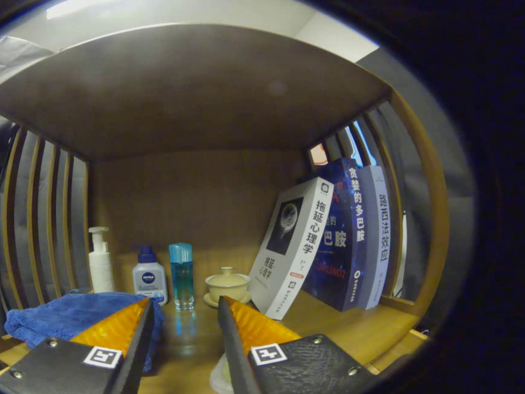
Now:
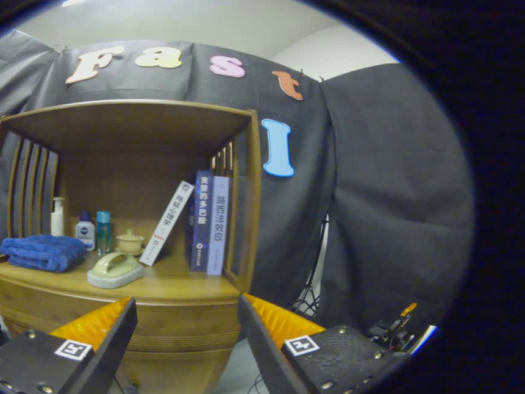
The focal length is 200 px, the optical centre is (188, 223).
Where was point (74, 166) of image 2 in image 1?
[113, 179]
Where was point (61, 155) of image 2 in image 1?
[93, 163]
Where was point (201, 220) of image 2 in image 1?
[360, 235]
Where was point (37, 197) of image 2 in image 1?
[61, 229]
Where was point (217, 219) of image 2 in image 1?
[383, 230]
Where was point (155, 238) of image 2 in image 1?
[292, 278]
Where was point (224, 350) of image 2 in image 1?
out of view
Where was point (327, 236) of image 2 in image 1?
[406, 231]
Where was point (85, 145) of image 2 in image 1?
[129, 140]
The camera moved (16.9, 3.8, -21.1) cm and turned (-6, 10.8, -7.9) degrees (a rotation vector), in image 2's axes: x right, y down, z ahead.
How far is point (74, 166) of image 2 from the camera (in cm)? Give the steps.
In image 1: (113, 179)
Lens distortion: too large to triangulate
Depth ≈ 59.4 cm
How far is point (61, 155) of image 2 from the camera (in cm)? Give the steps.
In image 1: (93, 163)
Lens distortion: too large to triangulate
Depth ≈ 56.5 cm
